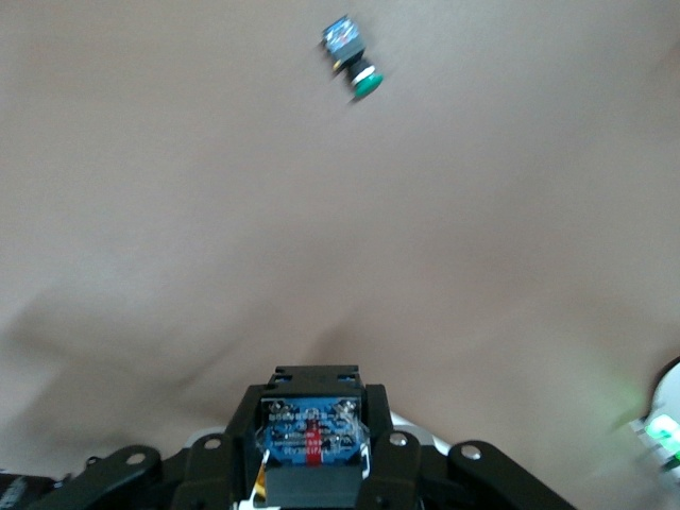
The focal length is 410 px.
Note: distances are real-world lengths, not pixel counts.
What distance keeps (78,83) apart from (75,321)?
0.991ft

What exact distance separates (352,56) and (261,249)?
253mm

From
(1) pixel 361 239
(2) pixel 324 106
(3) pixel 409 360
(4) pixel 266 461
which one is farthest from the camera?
(3) pixel 409 360

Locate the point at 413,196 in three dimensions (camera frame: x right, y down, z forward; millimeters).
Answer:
(90, -77, 521)

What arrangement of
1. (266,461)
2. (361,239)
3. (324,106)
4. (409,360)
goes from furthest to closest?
1. (409,360)
2. (361,239)
3. (324,106)
4. (266,461)

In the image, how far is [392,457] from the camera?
109 mm

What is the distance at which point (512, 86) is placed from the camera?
0.492 m

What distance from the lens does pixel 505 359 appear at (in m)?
0.583

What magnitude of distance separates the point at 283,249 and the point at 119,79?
10.85 inches

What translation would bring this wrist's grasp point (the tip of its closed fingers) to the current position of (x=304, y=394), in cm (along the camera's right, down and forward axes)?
(-0.2, -1.4, -2.7)

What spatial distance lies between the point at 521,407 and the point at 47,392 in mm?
681

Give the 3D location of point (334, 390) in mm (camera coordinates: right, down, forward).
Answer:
(-3, 46, 140)

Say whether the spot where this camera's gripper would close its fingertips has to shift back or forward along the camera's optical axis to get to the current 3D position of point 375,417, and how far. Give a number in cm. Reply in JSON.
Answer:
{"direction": "back", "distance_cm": 3.1}

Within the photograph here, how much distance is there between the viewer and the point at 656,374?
1.965 ft

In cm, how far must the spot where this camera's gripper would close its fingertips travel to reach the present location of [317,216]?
37.7

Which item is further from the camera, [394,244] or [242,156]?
[394,244]

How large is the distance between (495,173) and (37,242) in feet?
1.931

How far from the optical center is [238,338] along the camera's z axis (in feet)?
1.839

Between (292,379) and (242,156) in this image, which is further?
(242,156)

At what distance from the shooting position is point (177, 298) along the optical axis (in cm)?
54.3

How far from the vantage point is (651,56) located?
0.488 m

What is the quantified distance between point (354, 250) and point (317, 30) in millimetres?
264

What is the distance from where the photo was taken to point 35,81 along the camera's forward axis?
1.552 feet

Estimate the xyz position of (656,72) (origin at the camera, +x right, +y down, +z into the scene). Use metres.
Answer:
(0.379, -0.222, 0.493)

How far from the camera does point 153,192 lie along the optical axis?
509 millimetres

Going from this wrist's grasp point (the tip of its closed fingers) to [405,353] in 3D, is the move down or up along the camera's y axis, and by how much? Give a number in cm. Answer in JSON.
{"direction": "down", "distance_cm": 7.5}
